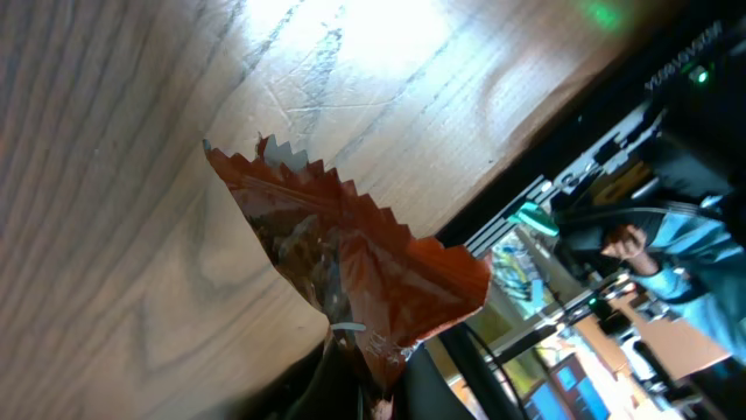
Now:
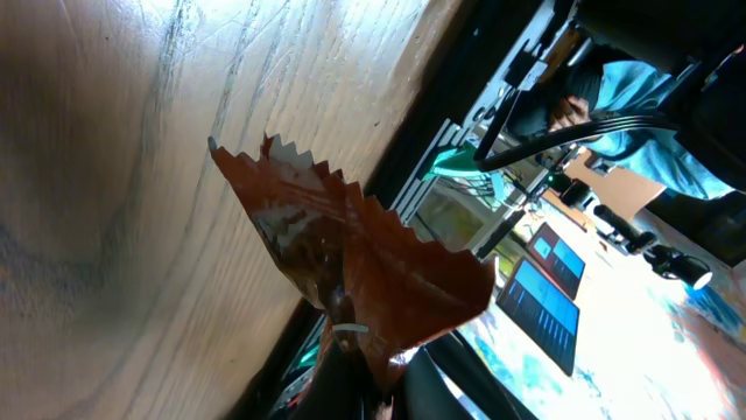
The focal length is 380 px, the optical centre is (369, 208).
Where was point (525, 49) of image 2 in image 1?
[614, 139]
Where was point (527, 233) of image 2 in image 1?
[552, 358]
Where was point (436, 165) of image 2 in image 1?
[521, 210]
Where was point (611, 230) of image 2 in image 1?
[648, 375]
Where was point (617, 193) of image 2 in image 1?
[659, 349]
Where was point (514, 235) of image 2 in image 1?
[537, 355]
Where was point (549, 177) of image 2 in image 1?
[591, 300]
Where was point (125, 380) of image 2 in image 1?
[251, 289]
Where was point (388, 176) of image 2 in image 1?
[479, 210]
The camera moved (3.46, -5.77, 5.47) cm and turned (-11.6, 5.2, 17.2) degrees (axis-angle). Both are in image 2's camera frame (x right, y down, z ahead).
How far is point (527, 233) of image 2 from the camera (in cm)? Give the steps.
In image 1: (552, 358)
Lens distortion: small
With the camera's turn undone = (552, 358) rotated by (11.6, -5.2, -17.2) degrees = (527, 222)
Shift in y = 222 − 233 = -11 px
Pixels from centre = 222 − 208 = 14 px
Depth = (focal length × move down − pixels from centre × move ahead) / shift = (380 × (-5.77) − 14 × 5.47) / (-11) = (-2192.6 − 76.58) / (-11) = -2269.18 / (-11) = 206.3 cm
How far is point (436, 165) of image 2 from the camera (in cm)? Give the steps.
In image 1: (521, 210)
Lens distortion: small
With the camera's turn undone = (521, 210) rotated by (11.6, -5.2, -17.2) degrees = (469, 94)
Shift in y = 94 − 165 = -71 px
Pixels from centre = 94 − 208 = -114 px
Depth = (focal length × move down − pixels from centre × move ahead) / shift = (380 × (-5.77) − (-114) × 5.47) / (-71) = (-2192.6 − (-623.58)) / (-71) = -1569.02 / (-71) = 22.1 cm
